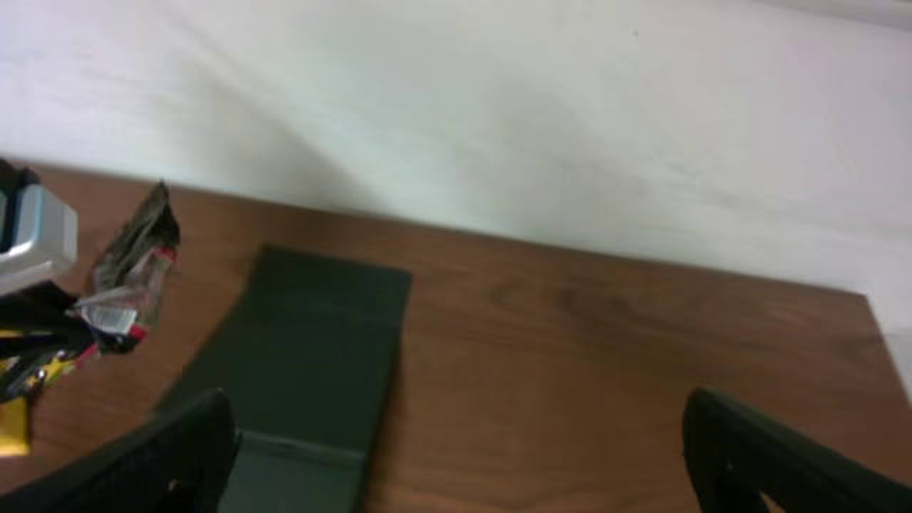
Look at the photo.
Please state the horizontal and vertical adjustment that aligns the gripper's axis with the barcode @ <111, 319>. left 0.211 meters, then down 0.083 meters
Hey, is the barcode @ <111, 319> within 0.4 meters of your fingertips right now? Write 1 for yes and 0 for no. 1
